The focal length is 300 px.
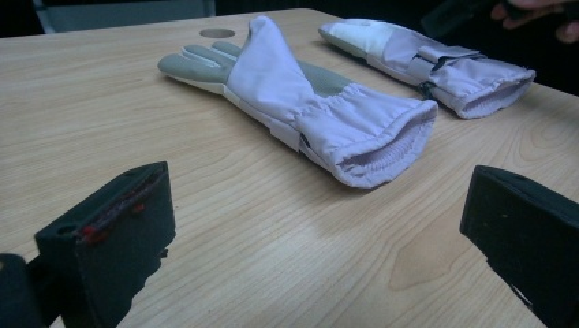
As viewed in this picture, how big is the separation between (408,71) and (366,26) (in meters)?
0.084

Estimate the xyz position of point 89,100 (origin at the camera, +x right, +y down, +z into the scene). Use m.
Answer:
(-0.170, -0.054, 0.250)

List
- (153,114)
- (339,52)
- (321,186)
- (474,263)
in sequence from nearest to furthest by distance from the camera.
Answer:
(474,263)
(321,186)
(153,114)
(339,52)

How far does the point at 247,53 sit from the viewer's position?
0.246m

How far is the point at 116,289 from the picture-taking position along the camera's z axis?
6.4 centimetres

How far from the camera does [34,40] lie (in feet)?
1.152

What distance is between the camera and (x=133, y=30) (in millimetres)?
408

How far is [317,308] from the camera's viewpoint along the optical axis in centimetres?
12.8

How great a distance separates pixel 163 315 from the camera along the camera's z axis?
120 mm

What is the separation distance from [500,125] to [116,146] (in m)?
0.322

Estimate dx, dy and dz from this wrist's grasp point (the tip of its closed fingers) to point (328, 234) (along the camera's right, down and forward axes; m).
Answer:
(0.011, 0.030, 0.046)

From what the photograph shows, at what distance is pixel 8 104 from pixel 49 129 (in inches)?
2.27

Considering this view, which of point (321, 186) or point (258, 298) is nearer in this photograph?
point (258, 298)

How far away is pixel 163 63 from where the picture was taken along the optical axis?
10.88 inches

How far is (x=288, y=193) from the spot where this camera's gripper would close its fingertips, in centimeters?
7.0

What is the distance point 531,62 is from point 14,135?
1.873 ft

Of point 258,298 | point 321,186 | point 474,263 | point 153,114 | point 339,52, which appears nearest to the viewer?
point 258,298

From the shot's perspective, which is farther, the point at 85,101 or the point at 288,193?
the point at 85,101

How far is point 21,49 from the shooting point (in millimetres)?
324

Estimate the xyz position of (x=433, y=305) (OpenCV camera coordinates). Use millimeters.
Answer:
(65, 63, 132)

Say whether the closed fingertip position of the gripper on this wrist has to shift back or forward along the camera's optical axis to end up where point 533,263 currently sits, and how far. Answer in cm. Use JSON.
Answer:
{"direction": "back", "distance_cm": 4.5}

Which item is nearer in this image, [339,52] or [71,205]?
[71,205]

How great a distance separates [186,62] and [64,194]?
0.153 meters

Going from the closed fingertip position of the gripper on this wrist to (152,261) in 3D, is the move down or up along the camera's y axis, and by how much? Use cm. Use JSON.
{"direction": "down", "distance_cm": 1.8}

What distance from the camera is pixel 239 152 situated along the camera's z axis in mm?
210

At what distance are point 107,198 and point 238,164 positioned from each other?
0.440ft

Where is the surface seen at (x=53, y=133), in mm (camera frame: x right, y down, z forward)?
(-169, -22, 211)
